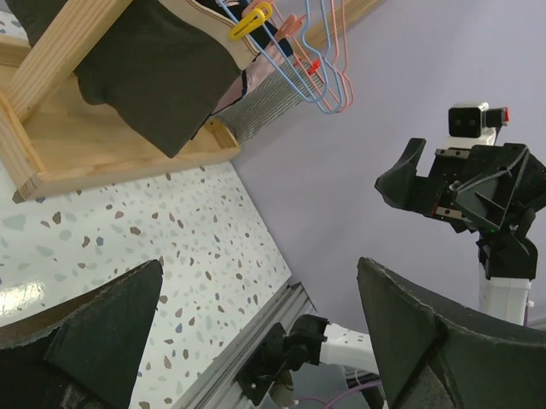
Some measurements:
Input: The yellow clip near (247, 21): less than 200 mm from camera? Yes or no?
Output: no
Input: The point at (144, 176): less than 280 mm from camera? Yes or no?
Output: no
Input: The point at (340, 126): less than 400 mm from camera? Yes or no?
Output: no
